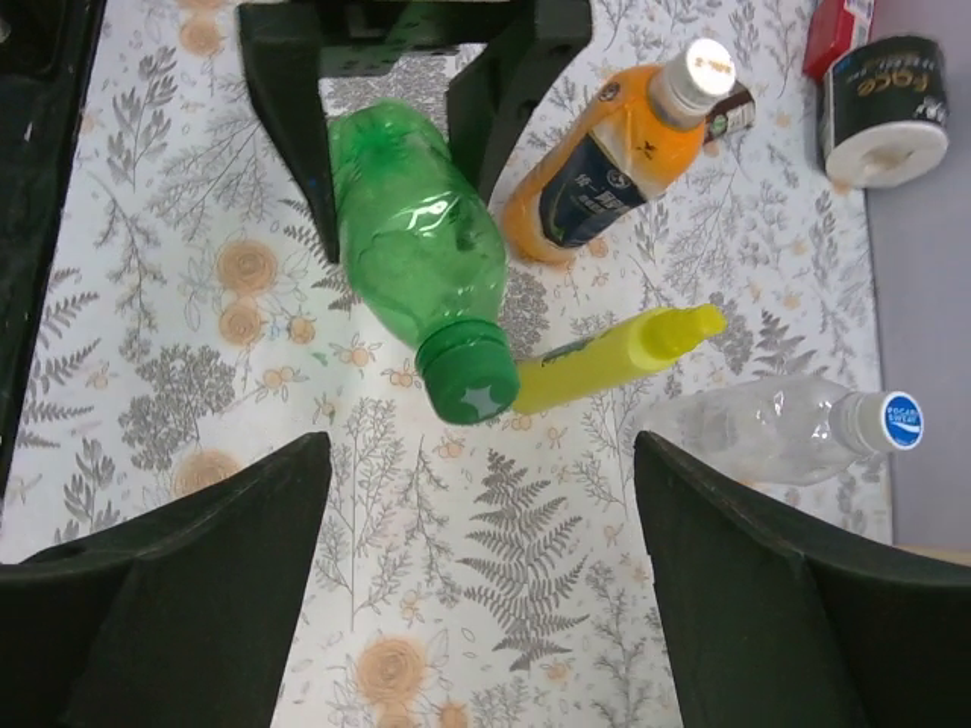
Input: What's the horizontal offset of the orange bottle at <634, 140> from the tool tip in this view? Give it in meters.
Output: 0.080 m right.
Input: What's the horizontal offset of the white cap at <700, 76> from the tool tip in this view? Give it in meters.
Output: 0.101 m right.
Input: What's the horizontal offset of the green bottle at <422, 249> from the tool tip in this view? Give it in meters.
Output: 0.021 m left.
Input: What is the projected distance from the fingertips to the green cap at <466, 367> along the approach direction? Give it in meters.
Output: 0.038 m.
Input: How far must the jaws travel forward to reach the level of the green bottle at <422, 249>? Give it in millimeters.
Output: 81 mm.
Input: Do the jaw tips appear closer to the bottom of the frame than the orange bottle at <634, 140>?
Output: Yes.
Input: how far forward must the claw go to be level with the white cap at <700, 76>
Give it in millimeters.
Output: 204 mm.
